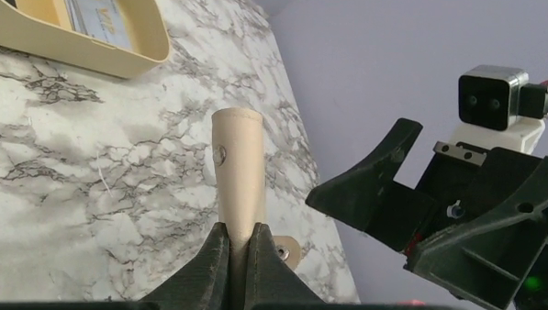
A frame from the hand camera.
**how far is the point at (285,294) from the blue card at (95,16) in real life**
357 millimetres

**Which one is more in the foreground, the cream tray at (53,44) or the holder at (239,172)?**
the holder

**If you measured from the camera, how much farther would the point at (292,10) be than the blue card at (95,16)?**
579 millimetres

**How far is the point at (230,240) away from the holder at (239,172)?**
23 millimetres

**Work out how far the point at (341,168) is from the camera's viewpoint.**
848 millimetres

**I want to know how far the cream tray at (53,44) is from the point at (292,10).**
727 millimetres

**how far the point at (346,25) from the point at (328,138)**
246 millimetres

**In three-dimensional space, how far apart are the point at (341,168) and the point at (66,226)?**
648 millimetres

